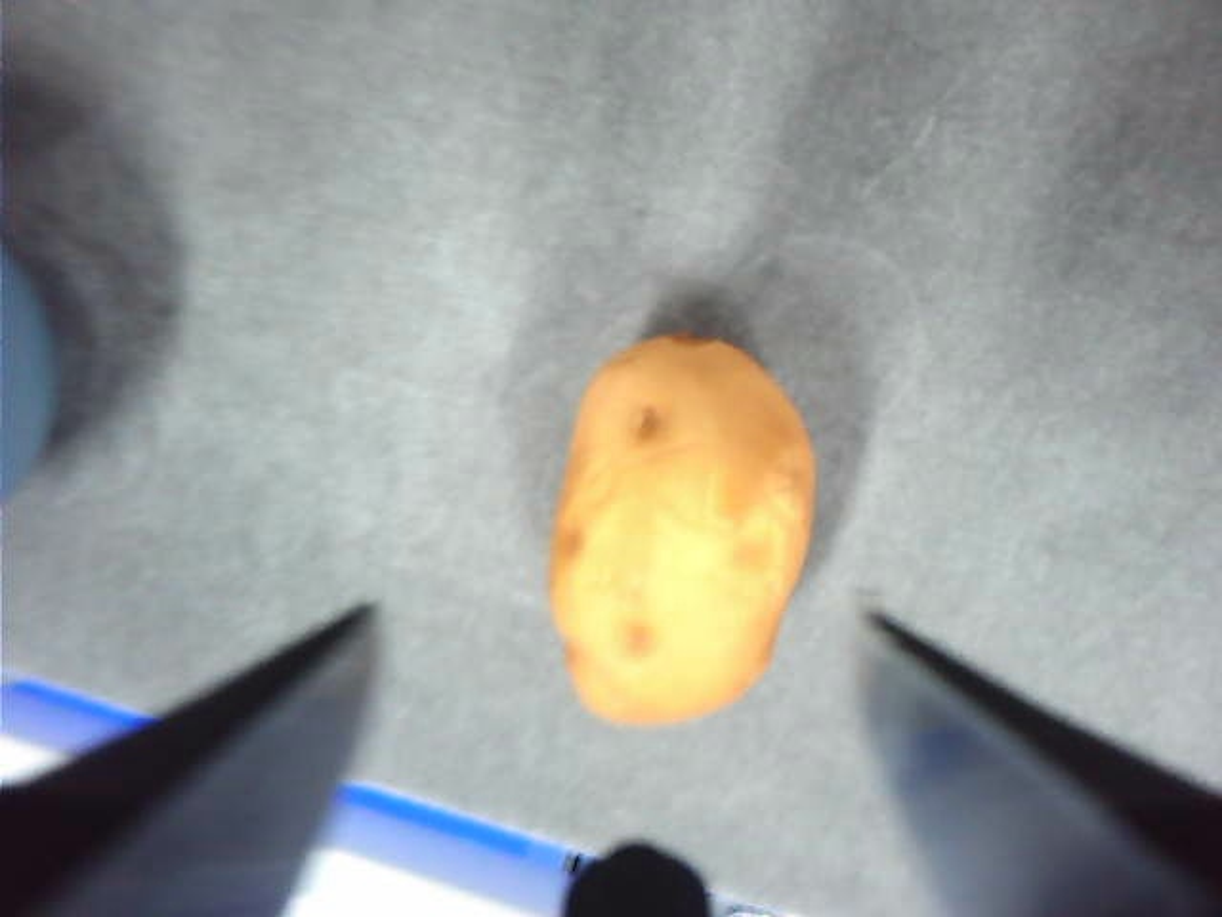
The longest visible dimension of the potato at x=684, y=514 is 9.1 centimetres.
The potato at x=684, y=514 measures 5.8 centimetres across.
